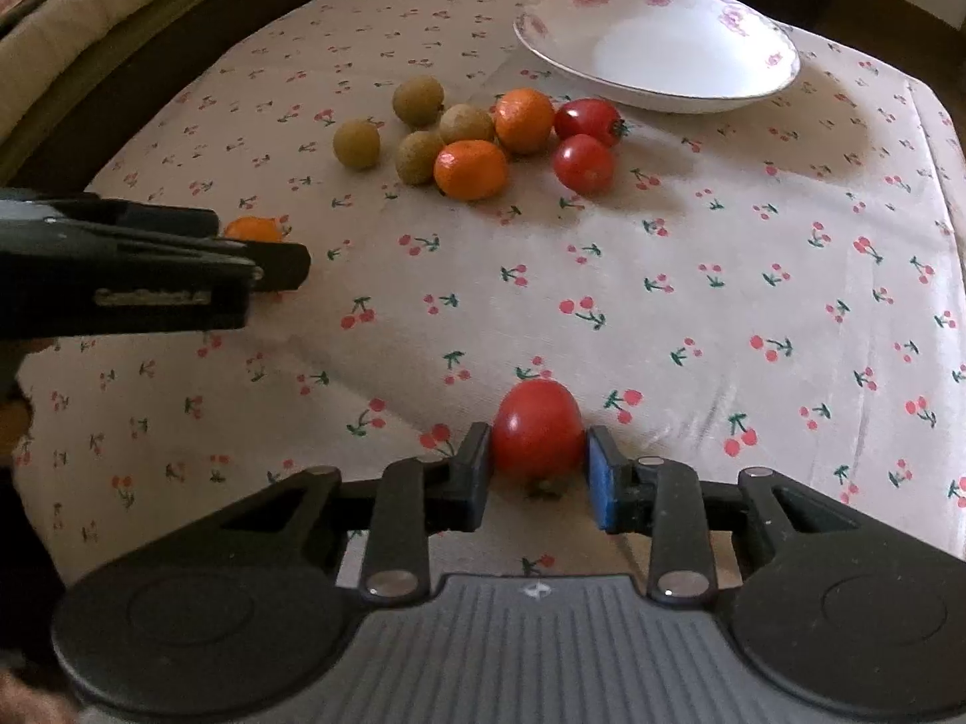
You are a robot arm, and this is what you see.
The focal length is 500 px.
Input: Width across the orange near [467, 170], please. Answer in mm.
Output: 34 mm wide.
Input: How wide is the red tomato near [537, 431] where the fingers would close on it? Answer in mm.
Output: Maybe 26 mm.
